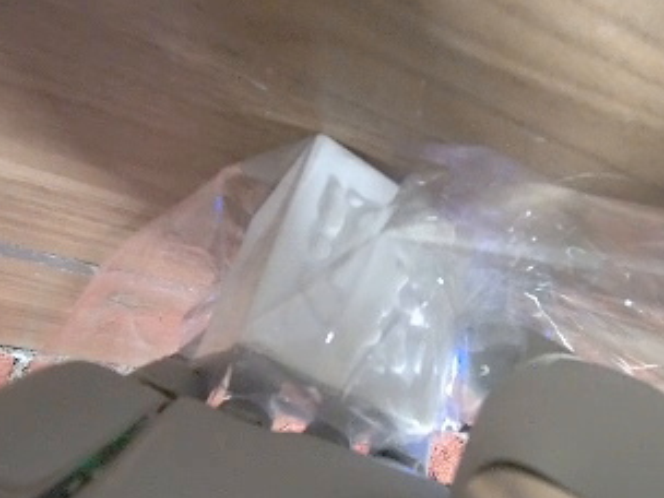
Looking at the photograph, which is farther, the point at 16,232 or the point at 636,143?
the point at 16,232

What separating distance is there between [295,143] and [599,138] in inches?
2.77

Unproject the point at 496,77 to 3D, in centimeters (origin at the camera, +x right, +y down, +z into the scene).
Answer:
(3.4, -3.1, 10.1)

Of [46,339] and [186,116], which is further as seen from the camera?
[46,339]

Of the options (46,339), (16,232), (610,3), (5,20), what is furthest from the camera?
(46,339)

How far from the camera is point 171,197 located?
0.518 feet

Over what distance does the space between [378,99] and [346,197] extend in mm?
21

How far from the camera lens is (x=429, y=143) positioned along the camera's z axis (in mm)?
119

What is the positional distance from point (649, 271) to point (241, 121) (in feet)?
0.425

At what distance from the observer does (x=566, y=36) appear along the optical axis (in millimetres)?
91

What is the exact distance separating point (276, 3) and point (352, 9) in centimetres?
1.4

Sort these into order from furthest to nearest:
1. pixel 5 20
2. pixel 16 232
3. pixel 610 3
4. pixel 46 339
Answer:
pixel 46 339
pixel 16 232
pixel 5 20
pixel 610 3

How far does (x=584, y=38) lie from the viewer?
90 mm

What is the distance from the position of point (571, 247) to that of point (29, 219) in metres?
0.188

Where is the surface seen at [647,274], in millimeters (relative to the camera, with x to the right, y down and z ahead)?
(101, 8, 150)

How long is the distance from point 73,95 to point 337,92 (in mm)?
63

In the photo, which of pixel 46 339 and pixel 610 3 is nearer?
pixel 610 3

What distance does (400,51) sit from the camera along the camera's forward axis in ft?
0.324

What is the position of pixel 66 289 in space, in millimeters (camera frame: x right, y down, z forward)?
(-141, 22, 267)

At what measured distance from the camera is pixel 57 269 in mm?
238

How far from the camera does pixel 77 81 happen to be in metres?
0.119

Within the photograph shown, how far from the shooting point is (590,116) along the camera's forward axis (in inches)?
4.22

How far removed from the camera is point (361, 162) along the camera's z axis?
12.0cm
